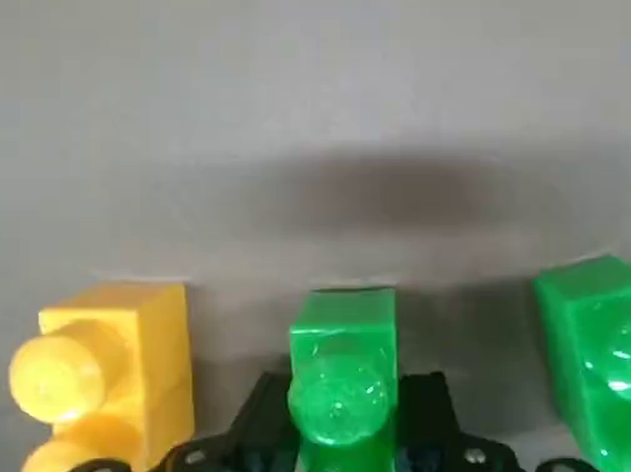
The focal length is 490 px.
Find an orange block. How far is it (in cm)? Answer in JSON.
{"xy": [103, 375], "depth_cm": 13.4}
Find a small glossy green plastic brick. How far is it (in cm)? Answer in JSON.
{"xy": [625, 356], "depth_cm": 12.9}
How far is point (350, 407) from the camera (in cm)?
11.6
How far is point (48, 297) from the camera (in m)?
0.182
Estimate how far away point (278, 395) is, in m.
0.129
